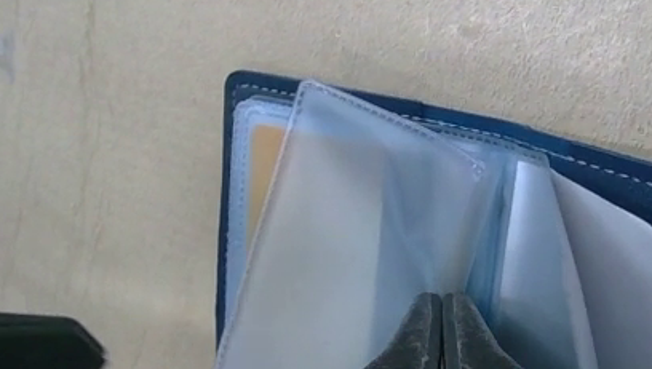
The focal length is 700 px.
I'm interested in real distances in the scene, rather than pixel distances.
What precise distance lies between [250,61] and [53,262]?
0.12 metres

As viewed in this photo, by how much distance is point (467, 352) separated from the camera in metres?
0.10

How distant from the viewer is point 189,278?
0.22 meters

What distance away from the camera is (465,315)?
0.12 metres

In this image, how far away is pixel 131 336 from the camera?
0.24 metres

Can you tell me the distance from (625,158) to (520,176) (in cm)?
2.0

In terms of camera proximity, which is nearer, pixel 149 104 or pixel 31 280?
pixel 149 104

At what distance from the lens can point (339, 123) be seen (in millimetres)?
157

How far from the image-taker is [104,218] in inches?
9.51

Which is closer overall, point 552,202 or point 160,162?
point 552,202

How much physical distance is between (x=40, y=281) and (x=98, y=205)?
5.2 centimetres

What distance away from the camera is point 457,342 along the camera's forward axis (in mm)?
107

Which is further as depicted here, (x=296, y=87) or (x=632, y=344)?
(x=296, y=87)

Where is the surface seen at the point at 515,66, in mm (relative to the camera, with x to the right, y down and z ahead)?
(39, -24, 139)

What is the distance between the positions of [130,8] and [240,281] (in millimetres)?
92

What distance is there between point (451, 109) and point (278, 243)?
0.05 m

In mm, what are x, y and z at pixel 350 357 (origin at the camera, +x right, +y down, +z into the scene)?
(6, 40, 159)

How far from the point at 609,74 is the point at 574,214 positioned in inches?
1.09

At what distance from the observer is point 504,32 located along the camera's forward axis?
0.460ft

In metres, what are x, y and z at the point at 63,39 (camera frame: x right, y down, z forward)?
(-0.082, -0.046, 0.243)

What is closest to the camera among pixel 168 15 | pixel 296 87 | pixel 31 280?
pixel 296 87

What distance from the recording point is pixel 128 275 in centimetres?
23.7

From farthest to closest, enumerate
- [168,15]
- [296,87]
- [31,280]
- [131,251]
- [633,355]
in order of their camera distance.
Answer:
[31,280], [131,251], [168,15], [296,87], [633,355]
